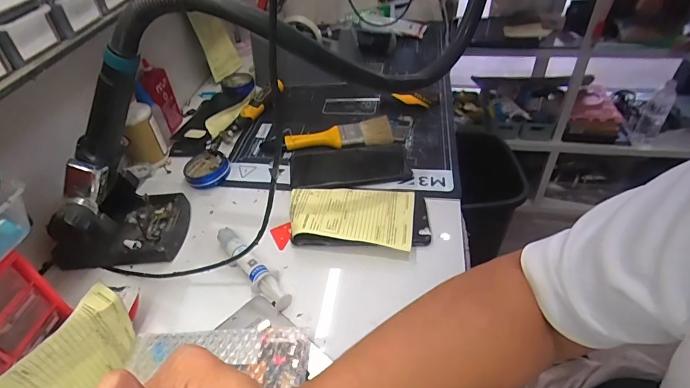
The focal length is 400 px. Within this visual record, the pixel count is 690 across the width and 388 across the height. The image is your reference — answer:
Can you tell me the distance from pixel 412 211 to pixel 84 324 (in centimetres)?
34.5

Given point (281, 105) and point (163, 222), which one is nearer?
point (163, 222)

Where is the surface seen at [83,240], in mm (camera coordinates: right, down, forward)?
(-275, 49, 417)

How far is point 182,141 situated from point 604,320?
1.954ft

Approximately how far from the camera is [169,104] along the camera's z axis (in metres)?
0.667

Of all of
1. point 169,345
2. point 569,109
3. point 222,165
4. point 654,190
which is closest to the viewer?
point 654,190

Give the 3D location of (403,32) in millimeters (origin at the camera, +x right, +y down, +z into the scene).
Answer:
(137, -377, 938)

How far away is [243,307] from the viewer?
0.418 meters

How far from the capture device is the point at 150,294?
437 millimetres

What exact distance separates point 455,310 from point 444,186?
9.69 inches

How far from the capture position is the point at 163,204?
0.531 metres

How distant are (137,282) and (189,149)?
252 mm

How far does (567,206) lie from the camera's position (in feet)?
4.962

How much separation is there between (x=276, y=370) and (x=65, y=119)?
0.346 m

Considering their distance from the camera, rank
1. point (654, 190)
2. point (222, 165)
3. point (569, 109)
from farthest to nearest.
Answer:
point (569, 109) > point (222, 165) > point (654, 190)

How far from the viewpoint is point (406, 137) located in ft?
2.014

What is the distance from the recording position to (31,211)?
439 mm

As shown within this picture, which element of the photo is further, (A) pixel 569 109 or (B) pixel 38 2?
(A) pixel 569 109

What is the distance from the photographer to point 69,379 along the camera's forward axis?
1.065ft

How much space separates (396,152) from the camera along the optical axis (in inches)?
23.39

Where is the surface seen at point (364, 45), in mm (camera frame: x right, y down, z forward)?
(45, -348, 939)

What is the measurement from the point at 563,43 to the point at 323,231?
1.245 meters
